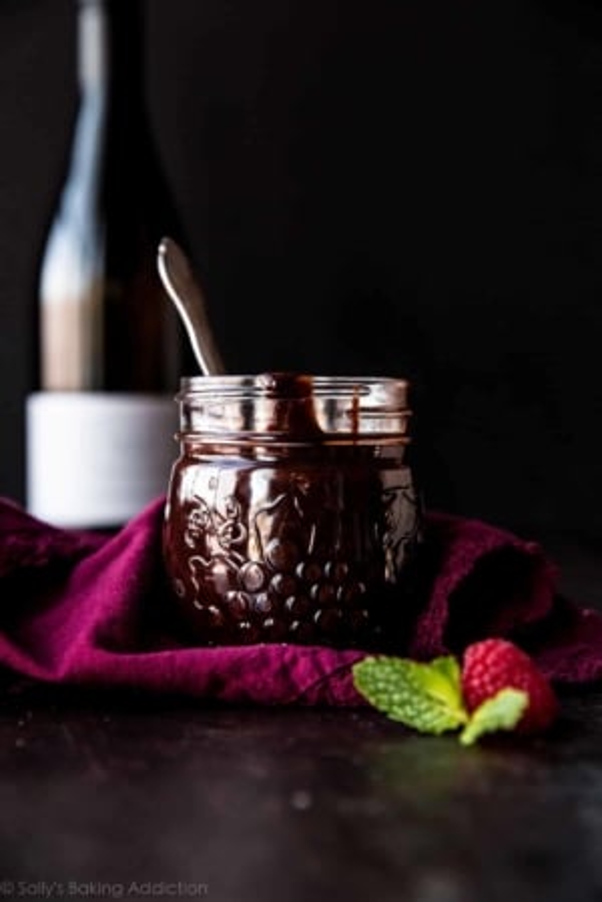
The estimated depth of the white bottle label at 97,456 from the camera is 81.3 centimetres.
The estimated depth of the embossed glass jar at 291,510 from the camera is 58.3 centimetres.
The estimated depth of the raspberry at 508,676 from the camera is 53.3 centimetres.
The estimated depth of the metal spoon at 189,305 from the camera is 65.3 centimetres.
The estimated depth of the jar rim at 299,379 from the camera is 58.7 centimetres.
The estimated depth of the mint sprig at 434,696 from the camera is 54.4 centimetres.
